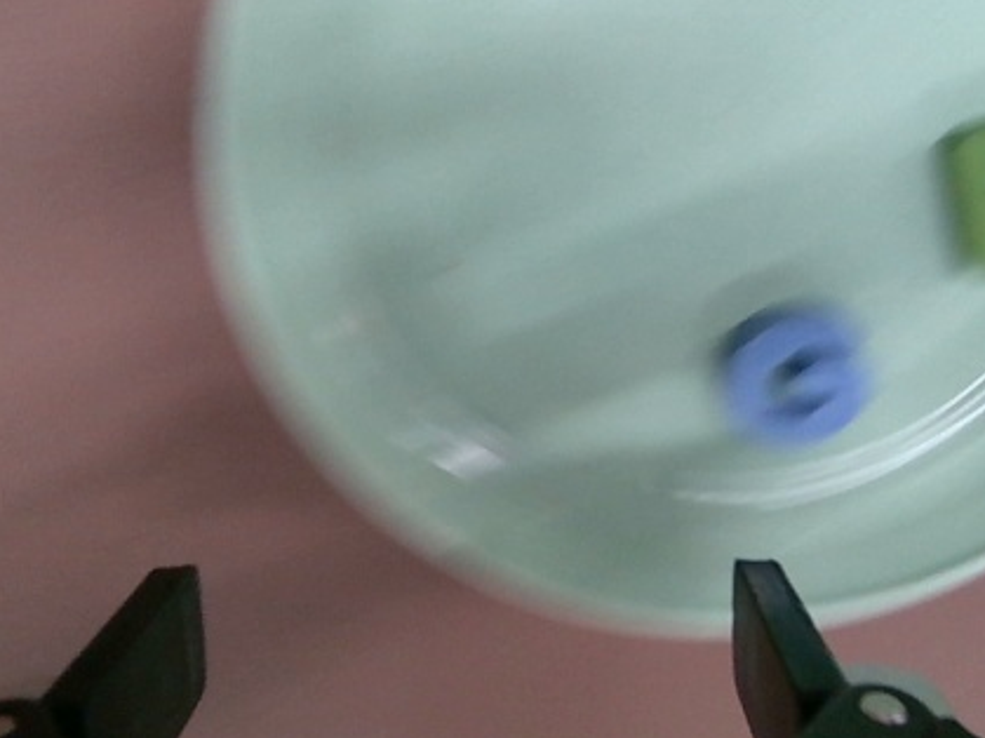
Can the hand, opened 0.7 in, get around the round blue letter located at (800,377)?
Nope
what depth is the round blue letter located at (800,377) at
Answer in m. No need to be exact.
Roughly 0.19 m from the viewpoint.
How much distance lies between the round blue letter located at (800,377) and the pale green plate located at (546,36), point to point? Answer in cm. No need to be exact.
Approximately 9 cm.
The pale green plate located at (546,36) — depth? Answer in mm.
179 mm or so.
